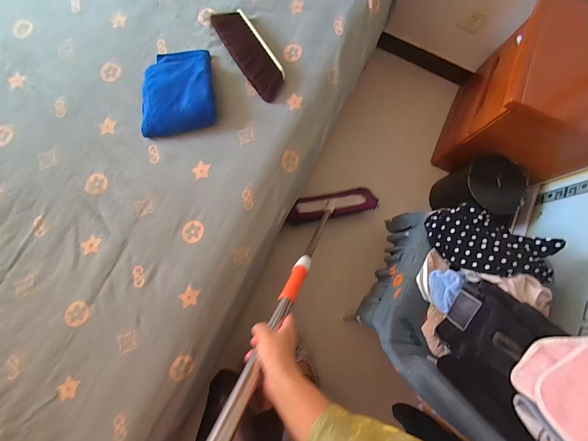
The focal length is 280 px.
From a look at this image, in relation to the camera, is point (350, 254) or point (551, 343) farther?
point (350, 254)

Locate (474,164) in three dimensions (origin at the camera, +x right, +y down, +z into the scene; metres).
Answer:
(0.651, -0.202, 0.993)

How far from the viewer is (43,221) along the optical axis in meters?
0.695

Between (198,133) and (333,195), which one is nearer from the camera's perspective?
(198,133)

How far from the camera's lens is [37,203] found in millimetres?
719

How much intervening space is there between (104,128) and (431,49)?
1420 millimetres

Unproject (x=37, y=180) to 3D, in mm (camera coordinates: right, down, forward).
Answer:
(-672, -104, 723)

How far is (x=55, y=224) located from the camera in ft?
2.269

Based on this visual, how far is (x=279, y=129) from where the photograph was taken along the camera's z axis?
2.535 feet

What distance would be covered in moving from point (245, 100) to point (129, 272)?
1.815 feet

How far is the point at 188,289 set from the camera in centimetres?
67.8

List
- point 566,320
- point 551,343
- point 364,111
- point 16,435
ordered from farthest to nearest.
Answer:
point 364,111
point 566,320
point 16,435
point 551,343

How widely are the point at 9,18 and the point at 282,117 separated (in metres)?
0.886

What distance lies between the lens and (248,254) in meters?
0.725

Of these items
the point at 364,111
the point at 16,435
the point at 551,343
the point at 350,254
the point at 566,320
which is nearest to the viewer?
the point at 551,343

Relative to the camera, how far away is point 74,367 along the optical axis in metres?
0.635

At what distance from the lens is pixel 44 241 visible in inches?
27.00

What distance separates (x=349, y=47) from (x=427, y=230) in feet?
1.951

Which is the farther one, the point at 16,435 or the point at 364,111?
the point at 364,111

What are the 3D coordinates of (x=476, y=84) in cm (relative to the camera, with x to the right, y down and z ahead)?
(76.4, -56.7, 115.2)

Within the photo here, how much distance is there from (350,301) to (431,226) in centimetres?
54.9

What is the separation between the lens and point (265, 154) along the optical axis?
2.494 feet

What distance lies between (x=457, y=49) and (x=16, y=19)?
1.665 metres
